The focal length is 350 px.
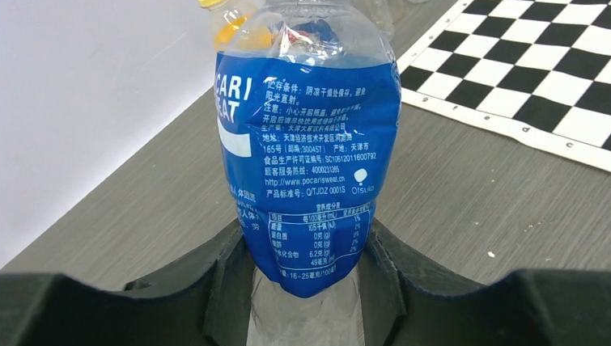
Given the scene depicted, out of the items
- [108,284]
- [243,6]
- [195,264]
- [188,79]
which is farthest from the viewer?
[188,79]

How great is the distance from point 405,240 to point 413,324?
253 millimetres

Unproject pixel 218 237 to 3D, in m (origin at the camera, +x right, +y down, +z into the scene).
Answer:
(-0.028, 0.021, 0.112)

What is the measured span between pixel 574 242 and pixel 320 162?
0.832ft

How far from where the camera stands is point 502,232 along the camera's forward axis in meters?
0.276

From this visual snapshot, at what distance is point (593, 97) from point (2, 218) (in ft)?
2.518

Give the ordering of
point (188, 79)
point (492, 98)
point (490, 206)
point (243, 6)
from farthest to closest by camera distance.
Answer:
point (188, 79), point (492, 98), point (490, 206), point (243, 6)

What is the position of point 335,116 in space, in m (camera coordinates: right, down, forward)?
(0.008, -0.015, 0.095)

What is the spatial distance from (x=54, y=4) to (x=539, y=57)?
0.597m

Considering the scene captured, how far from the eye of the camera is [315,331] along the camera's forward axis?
28.8 centimetres

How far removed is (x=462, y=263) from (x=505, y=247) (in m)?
0.034

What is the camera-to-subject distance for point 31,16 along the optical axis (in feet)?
1.501

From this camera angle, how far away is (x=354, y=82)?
0.093 meters

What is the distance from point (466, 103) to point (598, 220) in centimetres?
16.6

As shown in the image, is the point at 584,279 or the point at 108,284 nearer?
the point at 584,279

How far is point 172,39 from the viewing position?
569mm

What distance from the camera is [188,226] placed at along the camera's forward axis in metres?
0.426

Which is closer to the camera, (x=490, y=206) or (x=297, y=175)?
(x=297, y=175)

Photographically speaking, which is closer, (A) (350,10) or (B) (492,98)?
(A) (350,10)

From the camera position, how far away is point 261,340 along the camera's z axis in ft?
0.990

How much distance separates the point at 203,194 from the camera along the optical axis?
17.76 inches

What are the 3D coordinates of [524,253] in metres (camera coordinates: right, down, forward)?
(0.166, 0.061, 0.260)

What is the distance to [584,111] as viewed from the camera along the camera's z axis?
30.8 centimetres
